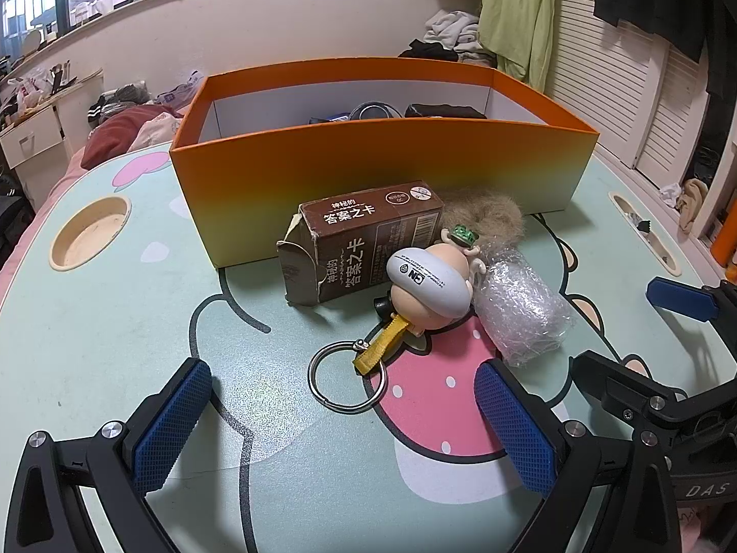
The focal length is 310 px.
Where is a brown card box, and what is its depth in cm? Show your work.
Position in the image: (369, 238)
Endpoints: (279, 260), (442, 225)
Size in the image = √((442 − 279)² + (260 − 225)²) = 167 px
True size ≈ 6.7 cm
Distance = focal length × true size ÷ size in the image = 310 × 6.7 ÷ 167 = 12.4 cm
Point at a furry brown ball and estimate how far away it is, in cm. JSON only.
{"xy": [491, 215], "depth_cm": 13.3}
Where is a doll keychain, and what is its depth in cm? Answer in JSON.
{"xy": [427, 281], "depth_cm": 10.2}
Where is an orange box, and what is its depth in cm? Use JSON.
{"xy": [379, 171], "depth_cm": 12.5}
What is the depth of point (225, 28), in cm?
95.4
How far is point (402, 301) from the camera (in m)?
0.110
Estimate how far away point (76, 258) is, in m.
0.159
